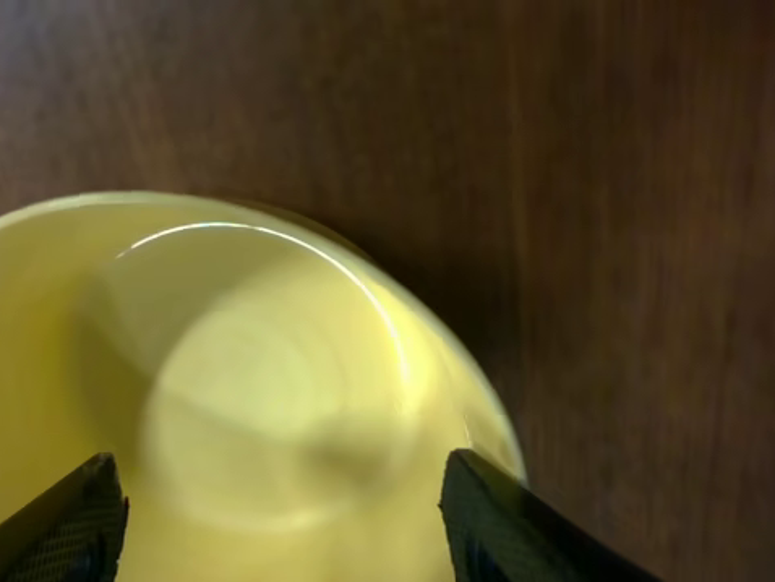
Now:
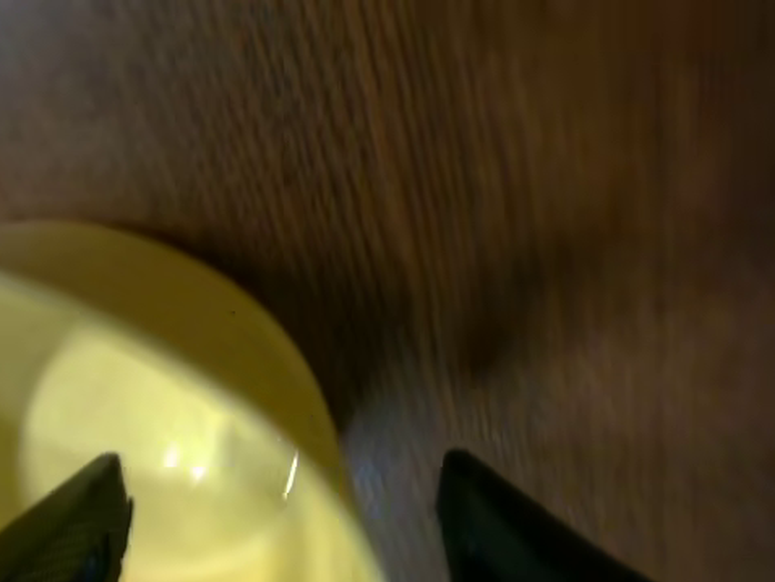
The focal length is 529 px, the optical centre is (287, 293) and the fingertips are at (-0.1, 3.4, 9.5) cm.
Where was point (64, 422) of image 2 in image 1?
[193, 378]
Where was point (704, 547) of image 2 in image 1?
[745, 540]
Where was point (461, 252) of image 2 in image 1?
[569, 256]
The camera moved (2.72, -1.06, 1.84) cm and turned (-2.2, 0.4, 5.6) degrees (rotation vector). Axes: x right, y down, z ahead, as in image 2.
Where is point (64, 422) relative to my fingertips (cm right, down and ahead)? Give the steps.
Match in image 1: (193, 378)
Lens distortion: small
Corrected for the turn = (193, 378) rotated by (2.2, -0.4, -5.6) degrees = (197, 366)
Parallax in x = 197 - 64 = 133 px
Pixels from centre = 197 - 287 = -90 px
Depth = (focal length * move right - pixels from centre * move ahead) / parallax = (529 * 2.72 - (-90) * 1.84) / 133 = (1438.88 - (-165.6)) / 133 = 1604.48 / 133 = 12.1 cm
Right of the camera = (x - centre x) * depth / focal length = (64 - 287) * 12.1 / 529 = -5.1 cm
Down from the camera = (y - centre y) * depth / focal length = (422 - 293) * 12.1 / 529 = 3.0 cm
Offset = (right, down, depth) - fingertips = (-5.1, 3.0, 12.1) - (-0.1, 3.4, 9.5) = (-5.0, -0.4, 2.6) cm
Would the fingertips close on that exact spot? no
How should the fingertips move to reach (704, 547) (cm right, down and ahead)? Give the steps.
Match in image 1: (745, 540)
Lens distortion: small
Corrected for the turn = (745, 540) rotated by (2.2, -0.4, -5.6) degrees = (752, 470)
Parallax in y = 470 - 547 = -77 px
Pixels from centre = 470 - 293 = 177 px
Depth = (focal length * move down - pixels from centre * move ahead) / parallax = (529 * (-1.06) - 177 * 1.84) / (-77) = (-560.74 - 325.68) / (-77) = -886.42 / (-77) = 11.5 cm
Right of the camera ~ 9.2 cm
Down from the camera ~ 5.6 cm
Offset = (right, down, depth) - fingertips = (9.2, 5.6, 11.5) - (-0.1, 3.4, 9.5) = (9.3, 2.2, 2.0) cm
Would the fingertips close on that exact spot? no
